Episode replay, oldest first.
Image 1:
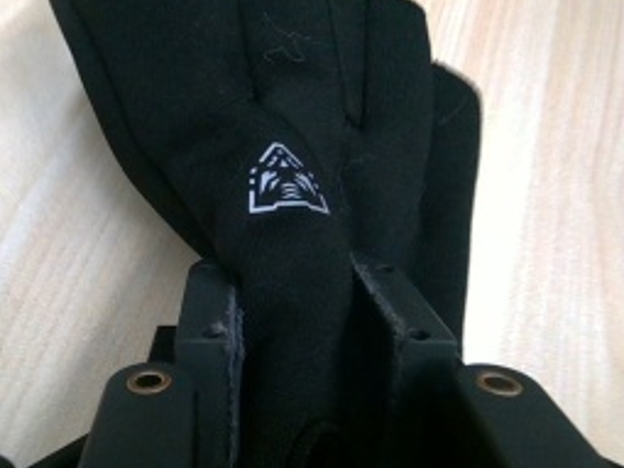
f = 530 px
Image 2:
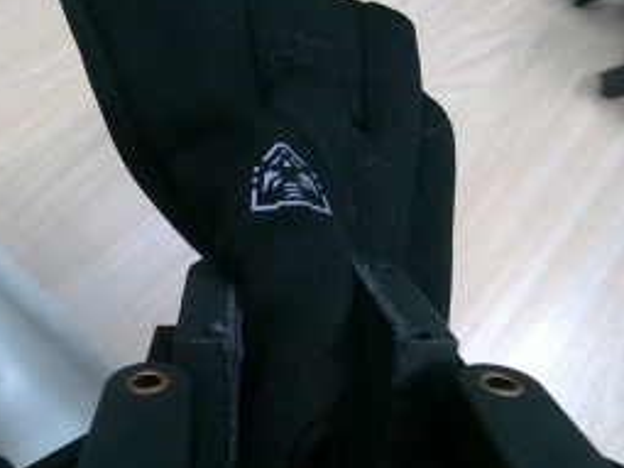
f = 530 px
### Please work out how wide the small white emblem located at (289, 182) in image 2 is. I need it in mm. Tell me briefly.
Looks like 12 mm.

